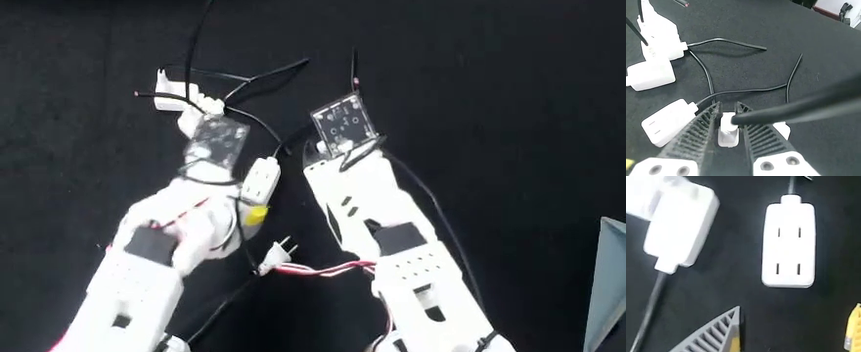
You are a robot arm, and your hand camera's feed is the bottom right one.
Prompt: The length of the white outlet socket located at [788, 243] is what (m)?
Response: 0.057

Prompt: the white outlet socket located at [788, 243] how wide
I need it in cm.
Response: 3.0

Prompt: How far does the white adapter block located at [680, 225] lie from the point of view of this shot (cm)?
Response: 16.7

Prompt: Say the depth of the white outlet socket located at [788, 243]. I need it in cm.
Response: 16.3

